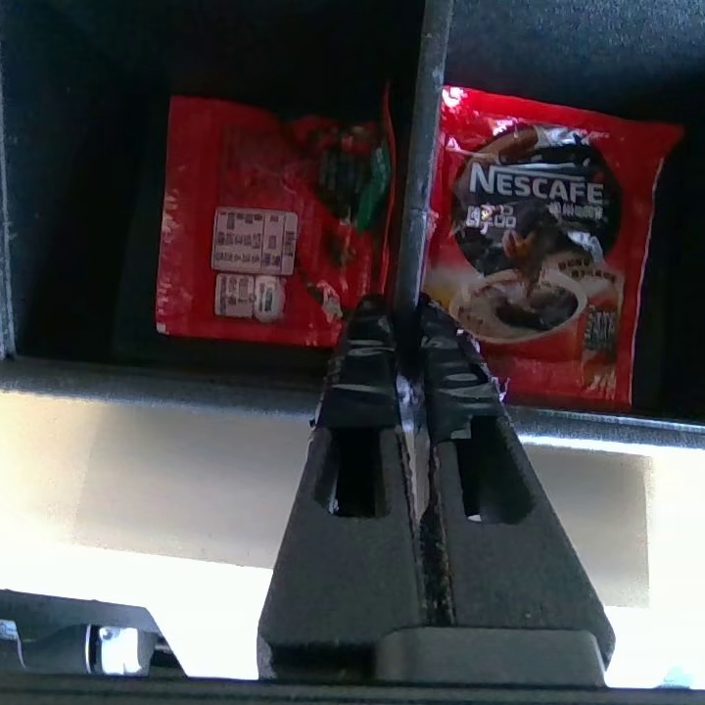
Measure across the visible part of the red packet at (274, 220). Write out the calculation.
Actual span ≈ 5.8 cm
Endpoints: (265, 341), (282, 121)
Span in pixels = √((282 − 265)² + (341 − 121)²) = 221 px
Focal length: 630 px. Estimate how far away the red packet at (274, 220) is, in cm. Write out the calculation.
Distance = focal length × actual span / span in pixels = 630 × 5.8 / 221 = 16.5 cm
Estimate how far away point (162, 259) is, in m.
0.17
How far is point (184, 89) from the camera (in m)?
0.16
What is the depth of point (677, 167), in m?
0.16
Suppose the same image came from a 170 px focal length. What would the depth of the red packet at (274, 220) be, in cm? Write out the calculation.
Distance = focal length × actual span / span in pixels = 170 × 5.8 / 221 = 4.5 cm
